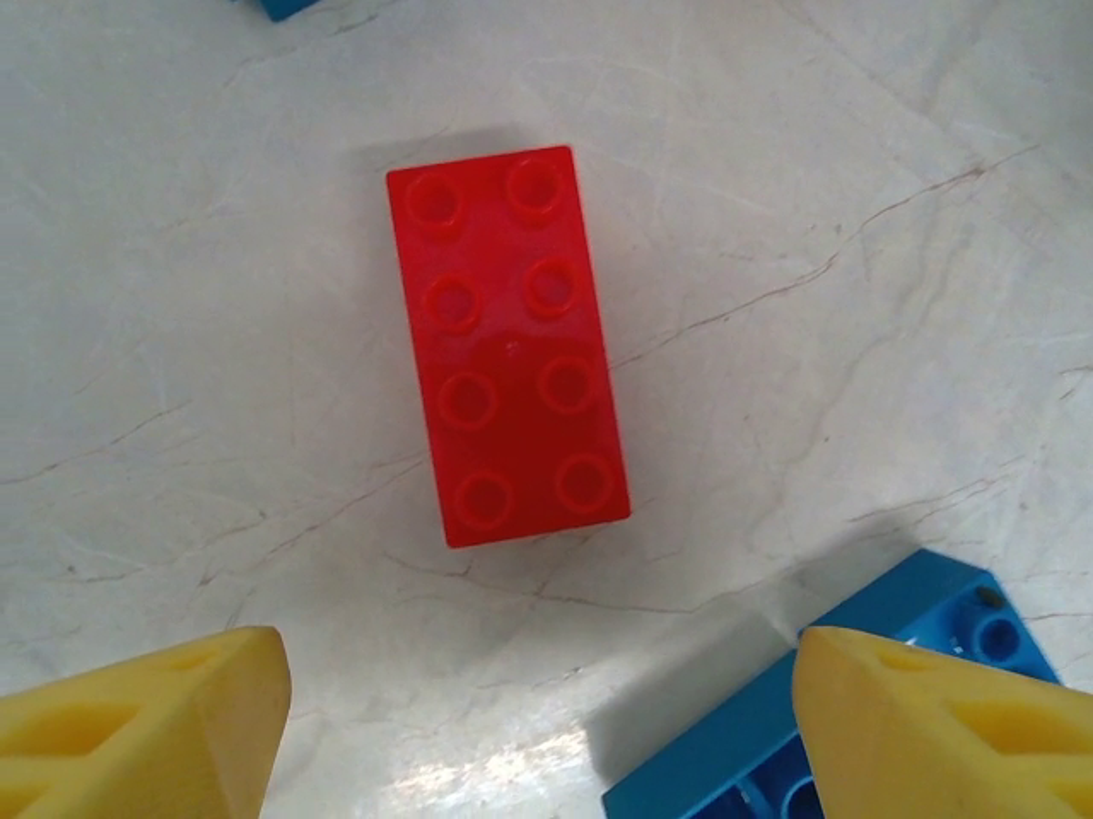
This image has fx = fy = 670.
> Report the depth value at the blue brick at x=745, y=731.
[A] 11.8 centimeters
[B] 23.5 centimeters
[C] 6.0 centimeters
A
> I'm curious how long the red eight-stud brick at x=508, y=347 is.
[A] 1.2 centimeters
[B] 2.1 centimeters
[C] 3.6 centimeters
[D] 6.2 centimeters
D
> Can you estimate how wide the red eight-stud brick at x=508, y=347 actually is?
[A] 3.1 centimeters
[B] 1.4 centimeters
A
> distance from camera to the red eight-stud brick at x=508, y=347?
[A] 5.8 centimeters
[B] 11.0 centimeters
B
